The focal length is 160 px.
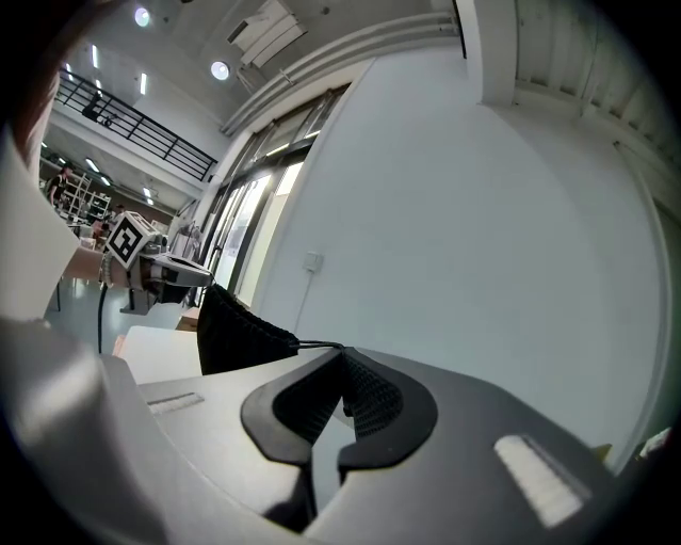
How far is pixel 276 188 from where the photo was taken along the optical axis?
181.7cm

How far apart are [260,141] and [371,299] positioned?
4.753 metres

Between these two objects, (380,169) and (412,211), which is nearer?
(412,211)

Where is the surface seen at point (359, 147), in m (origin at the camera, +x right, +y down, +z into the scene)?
(0.116, -0.746, 0.807)

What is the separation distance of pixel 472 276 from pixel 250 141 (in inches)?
236.51

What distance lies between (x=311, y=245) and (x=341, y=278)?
0.253 metres

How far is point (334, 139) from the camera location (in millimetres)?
953

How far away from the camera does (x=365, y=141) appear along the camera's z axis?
80.0 cm

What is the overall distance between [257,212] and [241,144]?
408.5 cm

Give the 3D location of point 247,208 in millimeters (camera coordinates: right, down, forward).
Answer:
(-1354, -927, 2049)

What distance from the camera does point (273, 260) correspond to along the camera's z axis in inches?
35.35

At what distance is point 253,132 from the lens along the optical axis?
3.668m

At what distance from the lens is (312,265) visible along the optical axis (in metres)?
0.732

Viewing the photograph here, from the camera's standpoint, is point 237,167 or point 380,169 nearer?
point 380,169

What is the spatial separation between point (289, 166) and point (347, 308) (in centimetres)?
209.4

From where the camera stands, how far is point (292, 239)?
2.874ft

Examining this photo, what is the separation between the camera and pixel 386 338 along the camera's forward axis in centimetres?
52.9

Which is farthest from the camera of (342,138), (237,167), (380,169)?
(237,167)

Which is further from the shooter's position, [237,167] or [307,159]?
[237,167]

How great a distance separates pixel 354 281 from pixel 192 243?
3.537 meters

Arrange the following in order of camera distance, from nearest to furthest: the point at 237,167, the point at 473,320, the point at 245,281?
the point at 473,320 < the point at 245,281 < the point at 237,167

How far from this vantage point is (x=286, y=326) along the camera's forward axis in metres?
0.758

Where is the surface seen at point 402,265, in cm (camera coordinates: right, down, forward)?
(22.5, -2.7, 56.3)
